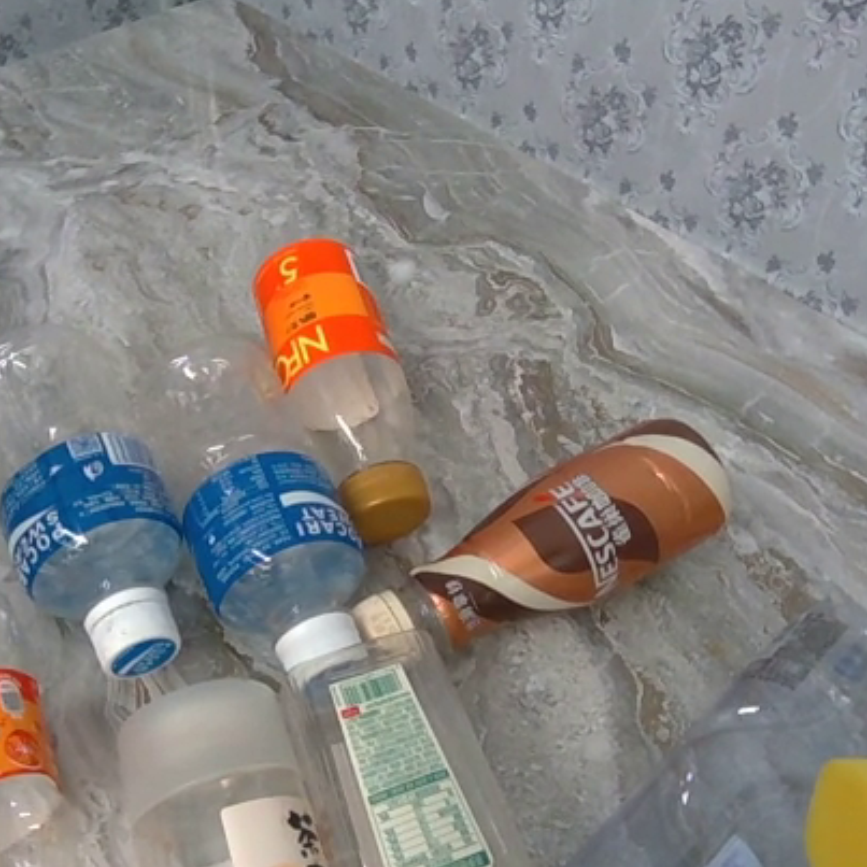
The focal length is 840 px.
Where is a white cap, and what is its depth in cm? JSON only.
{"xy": [134, 633], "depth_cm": 30.0}
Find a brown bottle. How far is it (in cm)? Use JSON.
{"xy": [592, 526], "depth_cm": 33.2}
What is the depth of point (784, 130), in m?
0.493
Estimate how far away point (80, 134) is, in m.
0.573
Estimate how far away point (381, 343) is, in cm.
38.9
